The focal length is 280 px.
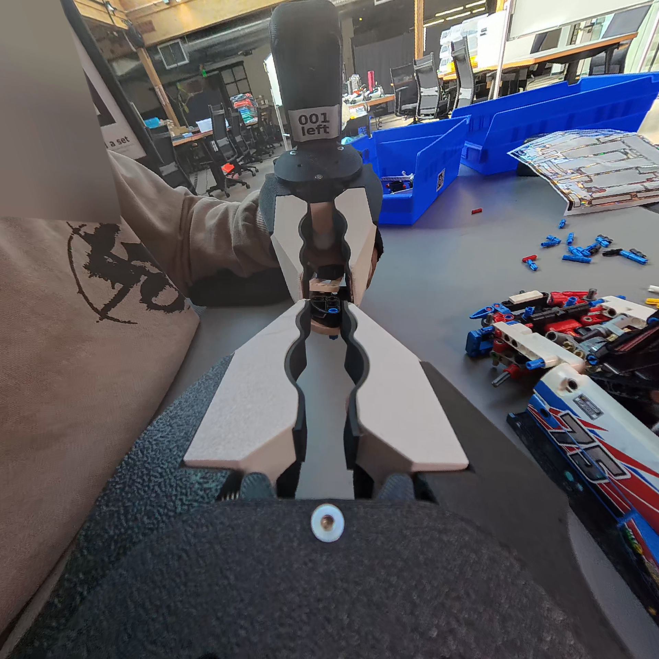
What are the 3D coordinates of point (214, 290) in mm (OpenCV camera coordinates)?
(-158, -53, 379)

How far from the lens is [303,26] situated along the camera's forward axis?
0.531 feet

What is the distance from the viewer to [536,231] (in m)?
0.358

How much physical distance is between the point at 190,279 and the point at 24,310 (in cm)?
20.4

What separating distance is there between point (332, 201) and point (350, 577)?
238 millimetres

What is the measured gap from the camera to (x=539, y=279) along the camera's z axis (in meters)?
0.285

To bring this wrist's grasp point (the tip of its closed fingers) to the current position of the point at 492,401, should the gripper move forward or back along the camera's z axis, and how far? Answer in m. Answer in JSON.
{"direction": "forward", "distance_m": 0.043}

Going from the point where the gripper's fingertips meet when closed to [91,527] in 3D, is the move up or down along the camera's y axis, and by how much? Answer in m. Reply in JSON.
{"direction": "down", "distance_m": 0.052}

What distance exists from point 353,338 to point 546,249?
34.1 cm

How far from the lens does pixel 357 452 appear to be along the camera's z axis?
0.076m

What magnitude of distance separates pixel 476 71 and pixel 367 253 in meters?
4.159

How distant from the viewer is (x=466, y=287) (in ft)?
0.989

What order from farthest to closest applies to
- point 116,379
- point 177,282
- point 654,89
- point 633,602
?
point 654,89
point 177,282
point 116,379
point 633,602

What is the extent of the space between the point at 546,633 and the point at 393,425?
40 mm

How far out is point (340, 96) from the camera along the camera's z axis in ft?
0.669

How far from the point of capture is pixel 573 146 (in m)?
0.425

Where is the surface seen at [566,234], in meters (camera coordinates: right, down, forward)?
(0.289, -0.116, 0.338)

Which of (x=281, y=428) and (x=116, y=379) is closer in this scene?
(x=281, y=428)

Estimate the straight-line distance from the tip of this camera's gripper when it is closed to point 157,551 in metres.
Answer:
0.122

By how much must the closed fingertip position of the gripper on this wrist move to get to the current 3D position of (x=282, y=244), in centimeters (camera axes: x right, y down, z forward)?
(-3.2, -4.4, 3.7)

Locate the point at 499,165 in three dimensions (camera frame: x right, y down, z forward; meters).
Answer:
(0.336, -0.323, 0.545)

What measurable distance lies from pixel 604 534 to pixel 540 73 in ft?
12.158

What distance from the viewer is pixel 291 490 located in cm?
17.8

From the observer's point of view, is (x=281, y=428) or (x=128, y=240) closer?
(x=281, y=428)

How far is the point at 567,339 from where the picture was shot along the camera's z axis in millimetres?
178

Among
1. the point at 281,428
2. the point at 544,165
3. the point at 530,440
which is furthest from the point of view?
the point at 544,165

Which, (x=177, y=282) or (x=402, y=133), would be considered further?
(x=402, y=133)
